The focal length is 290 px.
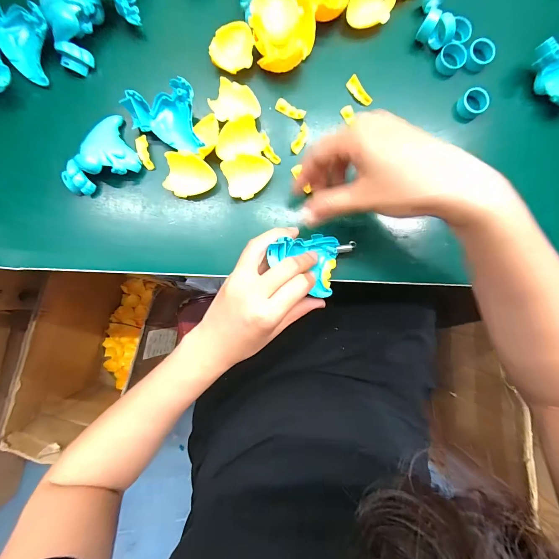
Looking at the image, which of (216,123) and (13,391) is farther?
(13,391)

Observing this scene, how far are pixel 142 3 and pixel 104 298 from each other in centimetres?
76.6

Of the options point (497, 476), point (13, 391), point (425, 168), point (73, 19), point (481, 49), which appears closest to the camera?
point (425, 168)

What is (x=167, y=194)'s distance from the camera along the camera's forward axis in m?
0.27

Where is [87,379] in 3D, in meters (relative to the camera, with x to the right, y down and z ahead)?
(-0.563, 0.294, 0.842)

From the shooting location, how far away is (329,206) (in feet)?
0.73

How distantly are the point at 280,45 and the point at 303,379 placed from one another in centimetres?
35.4

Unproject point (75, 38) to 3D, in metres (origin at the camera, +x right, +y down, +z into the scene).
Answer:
(-0.186, -0.220, 0.261)

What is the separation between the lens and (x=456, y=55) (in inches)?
11.17

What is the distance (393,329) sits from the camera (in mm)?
375

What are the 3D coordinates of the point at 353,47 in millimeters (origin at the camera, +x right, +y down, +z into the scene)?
(75, -235, 290)

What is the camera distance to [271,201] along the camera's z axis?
280mm

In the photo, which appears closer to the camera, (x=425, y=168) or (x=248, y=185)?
(x=425, y=168)

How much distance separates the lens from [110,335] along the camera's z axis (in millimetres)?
894

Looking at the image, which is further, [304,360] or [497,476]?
[497,476]

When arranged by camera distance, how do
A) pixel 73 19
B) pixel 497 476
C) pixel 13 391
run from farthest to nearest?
pixel 13 391 > pixel 497 476 > pixel 73 19

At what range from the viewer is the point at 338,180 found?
0.695 ft

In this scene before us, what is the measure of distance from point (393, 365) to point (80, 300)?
75.8 cm

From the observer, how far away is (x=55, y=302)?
24.75 inches

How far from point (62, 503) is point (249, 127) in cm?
37.6

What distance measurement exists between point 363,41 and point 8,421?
2.828 ft

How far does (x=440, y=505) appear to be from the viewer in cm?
14.8
